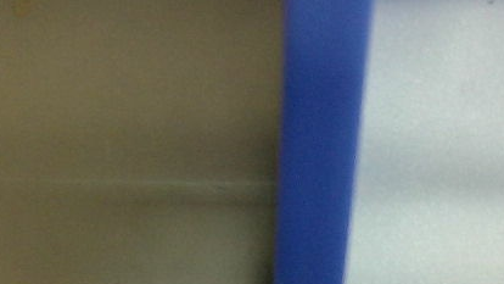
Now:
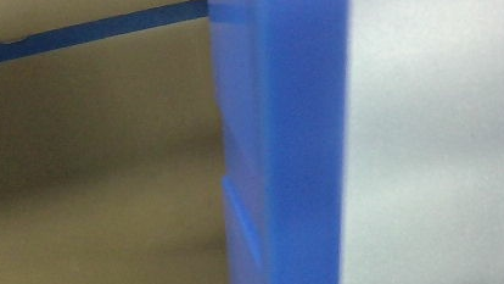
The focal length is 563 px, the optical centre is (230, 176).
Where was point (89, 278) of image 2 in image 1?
out of view
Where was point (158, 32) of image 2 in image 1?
out of view
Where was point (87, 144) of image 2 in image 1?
out of view
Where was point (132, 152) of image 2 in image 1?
out of view
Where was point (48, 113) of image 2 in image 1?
out of view
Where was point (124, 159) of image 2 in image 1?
out of view
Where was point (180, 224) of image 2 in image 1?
out of view
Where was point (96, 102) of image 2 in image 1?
out of view
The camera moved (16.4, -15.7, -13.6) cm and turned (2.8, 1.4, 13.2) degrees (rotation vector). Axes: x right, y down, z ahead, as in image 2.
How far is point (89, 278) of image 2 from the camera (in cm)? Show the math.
Same point in image 1: out of view, so can't triangulate
Estimated depth ≈ 33.9 cm
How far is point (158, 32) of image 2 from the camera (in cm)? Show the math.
Same point in image 1: out of view, so can't triangulate
Estimated depth ≈ 29.9 cm
